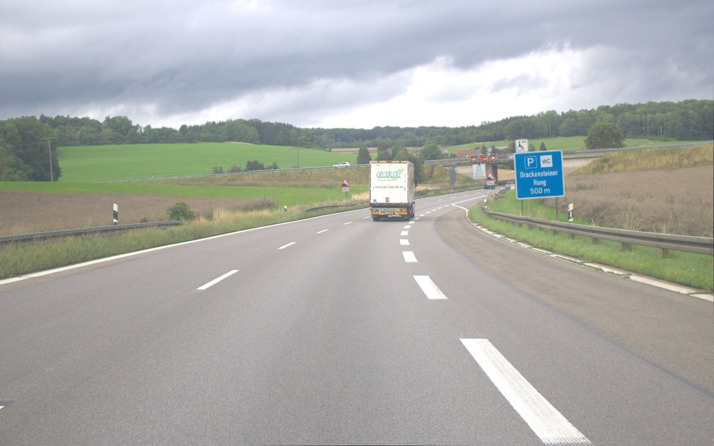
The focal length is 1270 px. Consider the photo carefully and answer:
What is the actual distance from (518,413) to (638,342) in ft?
16.2

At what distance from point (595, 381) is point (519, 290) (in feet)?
35.0

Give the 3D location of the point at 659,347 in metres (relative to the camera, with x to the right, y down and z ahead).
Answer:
(3.19, 1.34, 13.33)

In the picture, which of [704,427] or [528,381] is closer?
[704,427]

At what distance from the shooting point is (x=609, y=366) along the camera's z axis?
39.1 feet

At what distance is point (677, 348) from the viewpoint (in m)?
13.2

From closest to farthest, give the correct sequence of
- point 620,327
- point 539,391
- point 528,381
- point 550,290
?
point 539,391
point 528,381
point 620,327
point 550,290

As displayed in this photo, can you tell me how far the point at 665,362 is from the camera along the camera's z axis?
12163 millimetres

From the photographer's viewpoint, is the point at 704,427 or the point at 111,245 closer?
the point at 704,427

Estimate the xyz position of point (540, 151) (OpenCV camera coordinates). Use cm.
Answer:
(961, -343, 6587)

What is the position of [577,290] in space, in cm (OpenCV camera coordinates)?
(374, 120, 2136)

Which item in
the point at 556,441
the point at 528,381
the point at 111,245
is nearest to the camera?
the point at 556,441

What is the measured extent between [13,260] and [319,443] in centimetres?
1800

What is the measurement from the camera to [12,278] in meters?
24.1

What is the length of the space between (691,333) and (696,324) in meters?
1.08

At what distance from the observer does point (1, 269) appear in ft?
78.3

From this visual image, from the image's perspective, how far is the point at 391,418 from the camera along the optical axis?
9.01 m

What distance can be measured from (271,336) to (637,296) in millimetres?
7880

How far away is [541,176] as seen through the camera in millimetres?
65870

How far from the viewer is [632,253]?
2961 cm

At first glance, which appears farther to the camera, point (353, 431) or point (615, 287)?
point (615, 287)

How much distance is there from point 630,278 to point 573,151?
42.2 meters

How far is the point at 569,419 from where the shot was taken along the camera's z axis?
9.02 metres
